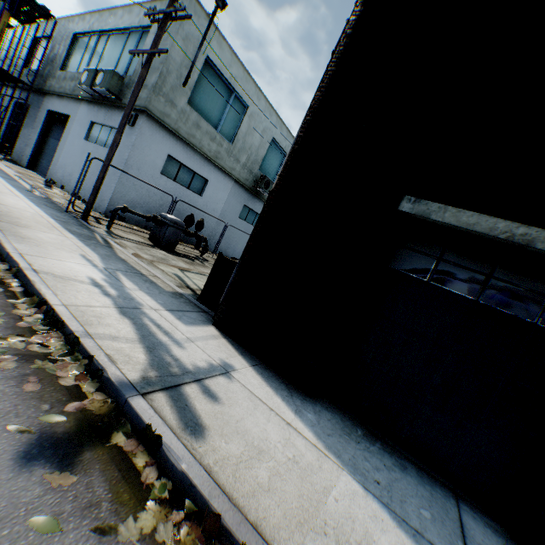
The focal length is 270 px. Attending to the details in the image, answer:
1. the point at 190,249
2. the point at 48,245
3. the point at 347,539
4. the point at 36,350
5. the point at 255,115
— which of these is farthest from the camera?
the point at 255,115

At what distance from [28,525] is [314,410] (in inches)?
120

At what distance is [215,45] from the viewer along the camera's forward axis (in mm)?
12812

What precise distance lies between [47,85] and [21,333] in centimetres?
2265

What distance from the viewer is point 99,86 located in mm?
12352

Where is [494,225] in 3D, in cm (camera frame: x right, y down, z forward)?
(271, -58, 333)

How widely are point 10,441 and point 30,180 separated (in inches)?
624

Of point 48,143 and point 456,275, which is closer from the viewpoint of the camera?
point 456,275

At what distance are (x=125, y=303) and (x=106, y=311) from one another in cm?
54

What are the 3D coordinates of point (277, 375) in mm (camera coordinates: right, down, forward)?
(75, 1648, 4340)

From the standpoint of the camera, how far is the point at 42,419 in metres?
2.12

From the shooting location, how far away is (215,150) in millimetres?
15086

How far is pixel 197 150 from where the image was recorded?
1427 cm

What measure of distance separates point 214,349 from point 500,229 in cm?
415

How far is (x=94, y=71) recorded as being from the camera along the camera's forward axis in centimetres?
1282

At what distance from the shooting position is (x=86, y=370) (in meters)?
2.78

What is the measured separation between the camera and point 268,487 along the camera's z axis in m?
2.22

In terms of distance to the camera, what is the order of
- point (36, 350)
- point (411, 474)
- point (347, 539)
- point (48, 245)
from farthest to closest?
point (48, 245) > point (411, 474) > point (36, 350) > point (347, 539)

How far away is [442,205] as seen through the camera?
363 cm

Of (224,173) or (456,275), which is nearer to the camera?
(456,275)

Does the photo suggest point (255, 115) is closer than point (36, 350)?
No

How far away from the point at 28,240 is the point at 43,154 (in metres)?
17.1

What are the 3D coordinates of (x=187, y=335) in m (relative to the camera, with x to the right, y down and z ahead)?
(-1.33, 1.00, 4.29)
